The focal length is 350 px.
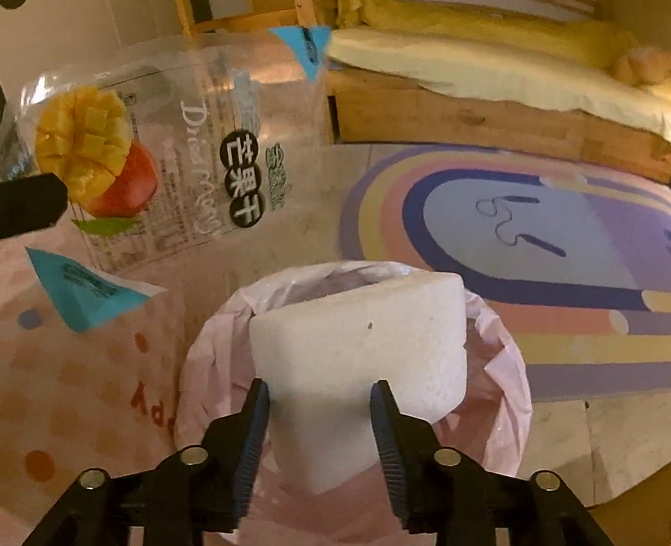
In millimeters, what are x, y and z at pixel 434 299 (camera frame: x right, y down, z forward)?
(42, 11, 142)

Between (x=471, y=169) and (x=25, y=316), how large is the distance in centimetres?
111.1

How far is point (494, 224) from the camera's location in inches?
31.30

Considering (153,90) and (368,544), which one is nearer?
(153,90)

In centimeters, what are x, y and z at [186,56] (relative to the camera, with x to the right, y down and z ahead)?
(-5.2, -8.0, 9.9)

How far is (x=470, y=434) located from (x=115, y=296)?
11.28 inches

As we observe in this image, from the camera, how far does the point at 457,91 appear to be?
38.33 inches

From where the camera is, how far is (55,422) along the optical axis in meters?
0.11

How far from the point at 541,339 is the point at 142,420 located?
0.63 m

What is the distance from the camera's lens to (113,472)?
0.417 ft

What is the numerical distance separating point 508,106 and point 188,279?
113.3 cm

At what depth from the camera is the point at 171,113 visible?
103mm

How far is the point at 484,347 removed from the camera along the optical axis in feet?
0.85

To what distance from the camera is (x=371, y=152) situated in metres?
1.14

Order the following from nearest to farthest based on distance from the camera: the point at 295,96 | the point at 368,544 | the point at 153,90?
the point at 153,90, the point at 295,96, the point at 368,544

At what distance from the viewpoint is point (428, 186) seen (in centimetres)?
94.2

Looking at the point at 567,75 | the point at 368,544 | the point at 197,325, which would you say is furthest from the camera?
the point at 567,75

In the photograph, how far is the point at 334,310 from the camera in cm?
11.4

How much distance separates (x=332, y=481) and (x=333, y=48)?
3.841 ft

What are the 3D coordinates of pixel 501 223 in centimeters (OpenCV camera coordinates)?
(41.8, -13.3, 79.8)

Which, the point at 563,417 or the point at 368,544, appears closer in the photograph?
the point at 368,544

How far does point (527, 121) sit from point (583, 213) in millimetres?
398

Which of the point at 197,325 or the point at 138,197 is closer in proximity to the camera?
the point at 138,197
